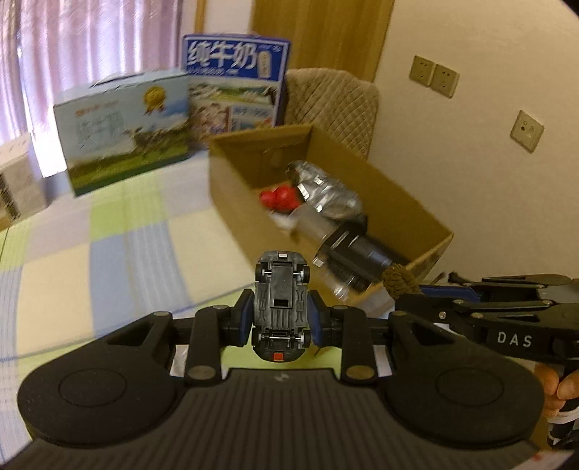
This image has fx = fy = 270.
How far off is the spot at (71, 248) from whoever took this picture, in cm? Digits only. 35.0
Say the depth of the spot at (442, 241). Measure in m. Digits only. 0.326
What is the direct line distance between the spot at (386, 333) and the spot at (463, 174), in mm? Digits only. 806
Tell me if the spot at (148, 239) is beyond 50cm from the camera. nope
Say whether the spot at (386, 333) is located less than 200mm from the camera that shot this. yep
